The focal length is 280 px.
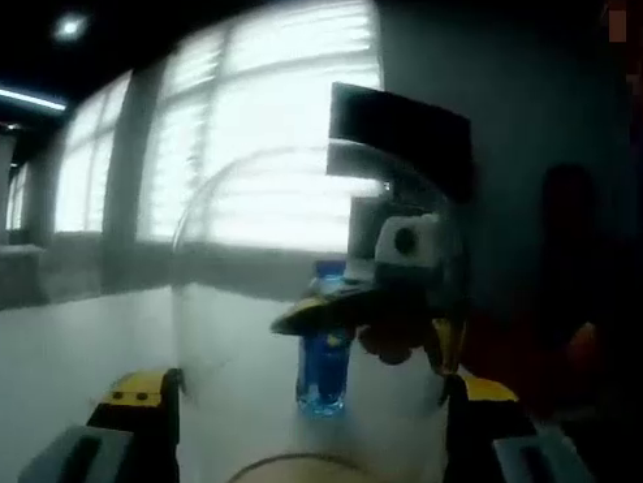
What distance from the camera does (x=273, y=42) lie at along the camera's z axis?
1.550 m

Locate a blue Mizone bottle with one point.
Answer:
[323, 354]

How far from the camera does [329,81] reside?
1.404 metres

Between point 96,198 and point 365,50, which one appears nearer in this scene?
point 365,50

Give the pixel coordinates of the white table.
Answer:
(7, 375)

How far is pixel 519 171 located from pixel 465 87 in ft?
1.667

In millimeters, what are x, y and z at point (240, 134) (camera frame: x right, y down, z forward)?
(-497, -667, 1566)

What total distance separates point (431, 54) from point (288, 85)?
0.870 m

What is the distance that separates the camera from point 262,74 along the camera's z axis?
5.092ft

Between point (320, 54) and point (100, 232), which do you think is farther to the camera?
point (100, 232)

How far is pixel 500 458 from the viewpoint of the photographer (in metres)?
0.046

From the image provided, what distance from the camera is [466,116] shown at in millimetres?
1111

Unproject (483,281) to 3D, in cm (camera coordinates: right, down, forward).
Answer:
(69.8, 16.3, 102.8)

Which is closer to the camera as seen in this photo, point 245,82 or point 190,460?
point 190,460

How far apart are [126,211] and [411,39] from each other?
2403 millimetres

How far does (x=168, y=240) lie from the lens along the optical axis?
1687 mm

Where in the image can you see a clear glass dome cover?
(320, 309)

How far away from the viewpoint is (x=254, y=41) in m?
1.606

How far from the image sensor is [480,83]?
108.5 cm

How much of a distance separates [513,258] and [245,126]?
1.618 meters
